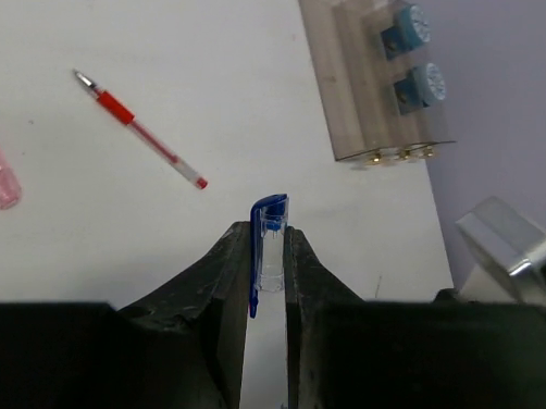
(1) Estimate the extra distance from the camera to the spot at pixel (484, 86) compared with the spot at pixel (186, 242).
Solution: 31.9 centimetres behind.
(2) Report the depth value at the spot at pixel (258, 87).
Solution: About 45.3 centimetres.
(3) what is distance of the spot at pixel (271, 258) to the camera
Solution: Looks like 15.1 centimetres.
(4) depth from camera for the spot at pixel (224, 361)
Solution: That's 8.7 centimetres.
(5) How far apart are the spot at pixel (29, 213) and the spot at pixel (258, 87) in real space, point to point?
Solution: That's roughly 26.0 centimetres.
(6) Am I right that the spot at pixel (29, 213) is closer to the camera than the spot at pixel (382, 170), or not? True or false?
Solution: true
(7) How far apart, point to point, are the spot at pixel (484, 86) and the spot at pixel (271, 258)?
Solution: Roughly 66.4 centimetres in a straight line.
